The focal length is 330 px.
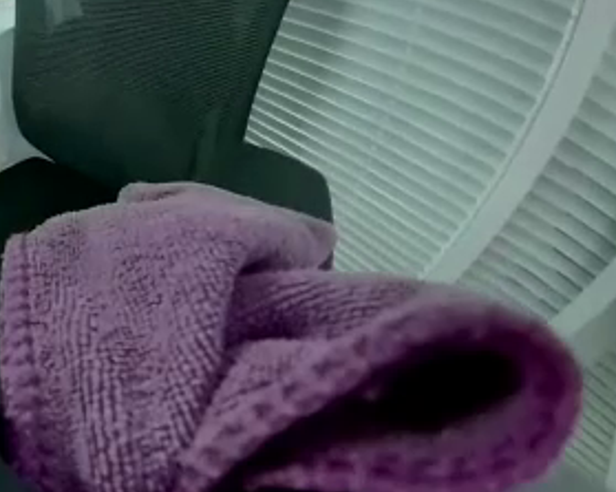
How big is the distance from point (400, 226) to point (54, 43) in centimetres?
60.3

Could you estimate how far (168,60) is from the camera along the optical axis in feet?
1.141

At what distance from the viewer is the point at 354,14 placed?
1.235 feet

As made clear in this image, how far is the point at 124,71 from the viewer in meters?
0.359

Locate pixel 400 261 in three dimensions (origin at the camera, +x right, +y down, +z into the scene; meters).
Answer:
(0.144, 0.026, 0.569)

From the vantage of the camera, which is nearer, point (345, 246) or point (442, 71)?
point (442, 71)

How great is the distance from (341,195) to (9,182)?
1.997 ft

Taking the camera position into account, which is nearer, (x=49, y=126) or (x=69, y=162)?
(x=49, y=126)

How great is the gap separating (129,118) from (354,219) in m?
0.385

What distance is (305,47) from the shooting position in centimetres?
43.2

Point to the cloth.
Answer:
(226, 351)

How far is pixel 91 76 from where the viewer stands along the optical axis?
36.4 cm

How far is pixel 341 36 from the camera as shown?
1.320ft

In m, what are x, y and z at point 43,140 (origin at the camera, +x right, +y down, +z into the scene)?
(-0.472, -0.179, 0.455)

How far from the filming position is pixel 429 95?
15.82 inches

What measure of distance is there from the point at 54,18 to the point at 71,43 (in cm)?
5.7

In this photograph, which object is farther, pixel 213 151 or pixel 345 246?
pixel 345 246

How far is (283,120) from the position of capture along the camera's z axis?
1.718 feet
